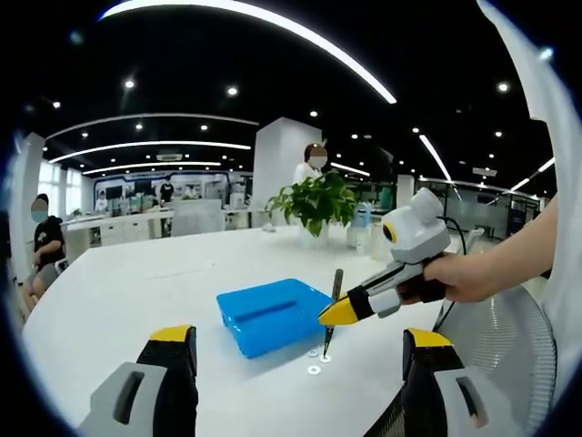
Tell me the distance from the viewpoint to the spot at (433, 208). Answer: around 0.17 m
Tell me the distance from the viewpoint to the spot at (212, 105). Answer: around 2.50 m
Tell me the distance from the viewpoint to the spot at (180, 139). Answer: around 3.48 m
